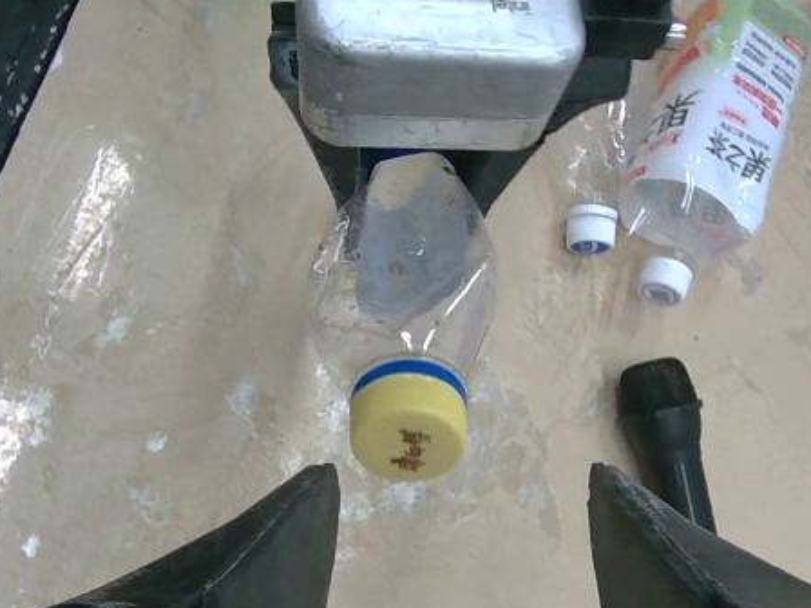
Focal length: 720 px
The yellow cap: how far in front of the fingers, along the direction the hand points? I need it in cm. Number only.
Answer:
2.6
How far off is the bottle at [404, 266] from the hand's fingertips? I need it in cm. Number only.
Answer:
7.6
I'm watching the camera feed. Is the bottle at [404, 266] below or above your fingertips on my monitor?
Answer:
Above
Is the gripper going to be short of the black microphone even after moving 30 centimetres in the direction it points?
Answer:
No
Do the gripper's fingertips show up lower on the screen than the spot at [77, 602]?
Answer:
No
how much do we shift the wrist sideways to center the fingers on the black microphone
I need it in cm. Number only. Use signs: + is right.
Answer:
11.2
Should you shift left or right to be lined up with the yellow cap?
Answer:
left
